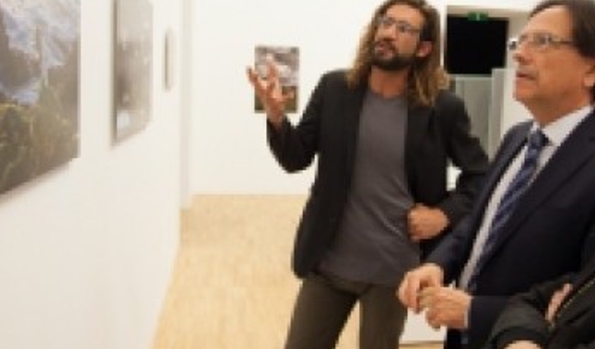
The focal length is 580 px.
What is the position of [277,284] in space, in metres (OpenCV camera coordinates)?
(-0.16, 0.90, 4.86)

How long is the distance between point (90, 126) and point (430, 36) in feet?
4.30

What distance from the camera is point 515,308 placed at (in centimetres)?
129

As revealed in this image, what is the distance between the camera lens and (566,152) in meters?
1.51

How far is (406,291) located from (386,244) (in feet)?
1.52

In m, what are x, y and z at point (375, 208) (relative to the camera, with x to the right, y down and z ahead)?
(0.31, 0.13, 2.27)

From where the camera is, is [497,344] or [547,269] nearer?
[497,344]

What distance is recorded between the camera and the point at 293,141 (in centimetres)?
240

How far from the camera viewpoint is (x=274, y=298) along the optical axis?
455 centimetres

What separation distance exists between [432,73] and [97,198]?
52.4 inches

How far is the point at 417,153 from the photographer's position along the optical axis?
2225 mm

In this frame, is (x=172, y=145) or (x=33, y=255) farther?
(x=172, y=145)

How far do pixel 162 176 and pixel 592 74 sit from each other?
2899mm

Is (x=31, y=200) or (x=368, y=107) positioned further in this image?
(x=368, y=107)

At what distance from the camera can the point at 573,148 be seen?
1.50 meters

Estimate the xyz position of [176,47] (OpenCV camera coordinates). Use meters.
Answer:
(-1.00, -1.05, 4.77)

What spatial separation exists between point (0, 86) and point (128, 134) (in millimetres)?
1455

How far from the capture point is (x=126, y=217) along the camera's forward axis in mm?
2544

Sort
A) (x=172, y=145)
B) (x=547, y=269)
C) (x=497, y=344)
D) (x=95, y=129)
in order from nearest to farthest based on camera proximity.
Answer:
(x=497, y=344) < (x=547, y=269) < (x=95, y=129) < (x=172, y=145)

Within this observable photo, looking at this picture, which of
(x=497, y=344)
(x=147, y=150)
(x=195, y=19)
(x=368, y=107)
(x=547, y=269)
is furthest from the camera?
(x=195, y=19)

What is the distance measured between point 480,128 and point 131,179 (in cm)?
610

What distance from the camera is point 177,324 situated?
397cm

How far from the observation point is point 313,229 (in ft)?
7.57
